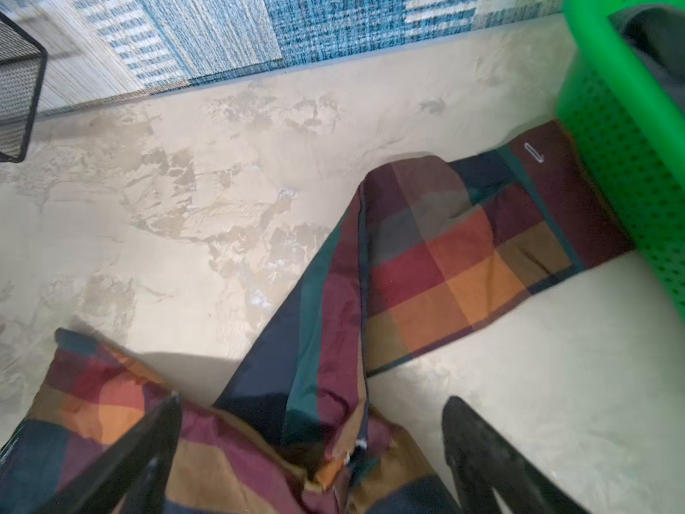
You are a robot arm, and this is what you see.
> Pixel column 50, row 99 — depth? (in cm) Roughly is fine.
About 37 cm.
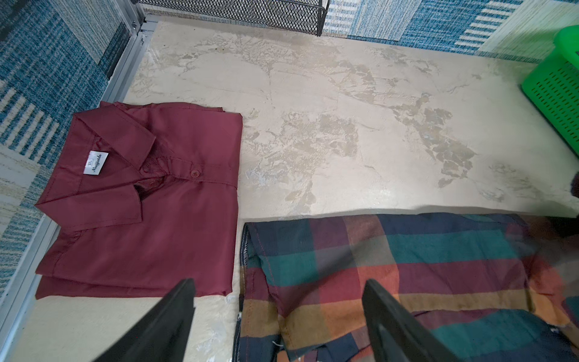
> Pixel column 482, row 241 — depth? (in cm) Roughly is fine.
About 28 cm.
